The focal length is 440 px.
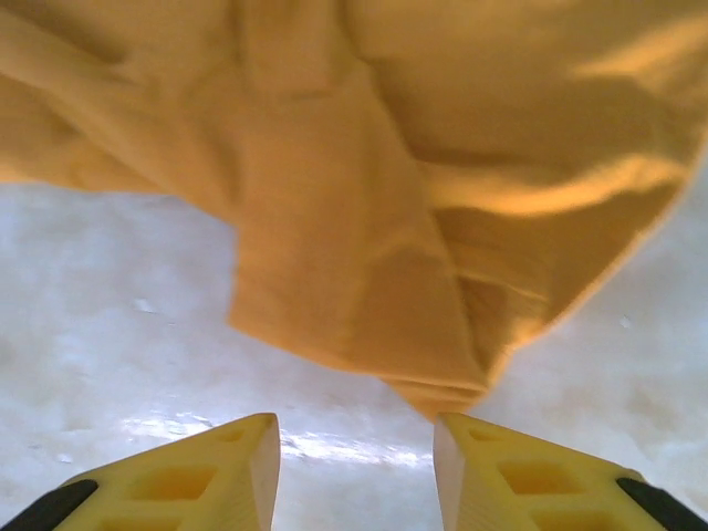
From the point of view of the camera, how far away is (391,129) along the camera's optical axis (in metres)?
0.15

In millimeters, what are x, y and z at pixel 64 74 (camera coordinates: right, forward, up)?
(-118, 176, 80)

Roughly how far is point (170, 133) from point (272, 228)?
6.3 centimetres

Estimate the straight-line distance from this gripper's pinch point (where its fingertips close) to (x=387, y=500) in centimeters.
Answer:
11.0

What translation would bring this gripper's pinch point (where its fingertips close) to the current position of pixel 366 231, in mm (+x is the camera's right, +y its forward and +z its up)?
(4, 61, 49)

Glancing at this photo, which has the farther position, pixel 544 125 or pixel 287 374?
pixel 287 374

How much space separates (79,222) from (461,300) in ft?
0.55

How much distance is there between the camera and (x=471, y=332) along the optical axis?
16.2 centimetres

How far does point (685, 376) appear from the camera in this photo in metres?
0.17

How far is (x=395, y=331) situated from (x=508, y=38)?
12.2cm

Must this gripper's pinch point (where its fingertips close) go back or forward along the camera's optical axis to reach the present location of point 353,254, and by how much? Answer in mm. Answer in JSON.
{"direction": "forward", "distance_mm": 61}

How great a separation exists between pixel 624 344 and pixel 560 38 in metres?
0.12

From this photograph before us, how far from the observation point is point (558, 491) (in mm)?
70

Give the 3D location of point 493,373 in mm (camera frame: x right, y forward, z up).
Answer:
(53, 164, -39)

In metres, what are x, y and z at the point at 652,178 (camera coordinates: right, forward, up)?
(0.109, 0.158, 0.034)

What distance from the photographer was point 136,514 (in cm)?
5.8

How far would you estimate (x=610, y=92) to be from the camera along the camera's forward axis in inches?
6.38

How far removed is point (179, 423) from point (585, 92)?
0.21 metres

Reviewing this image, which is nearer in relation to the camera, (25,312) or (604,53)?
(604,53)

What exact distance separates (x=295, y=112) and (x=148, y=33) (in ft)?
0.24

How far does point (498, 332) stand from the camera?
167 mm

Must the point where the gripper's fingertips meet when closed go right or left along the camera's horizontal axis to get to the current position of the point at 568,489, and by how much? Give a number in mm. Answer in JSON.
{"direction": "right", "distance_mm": 33}

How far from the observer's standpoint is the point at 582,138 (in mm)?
162

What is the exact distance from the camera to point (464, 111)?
16.8 cm
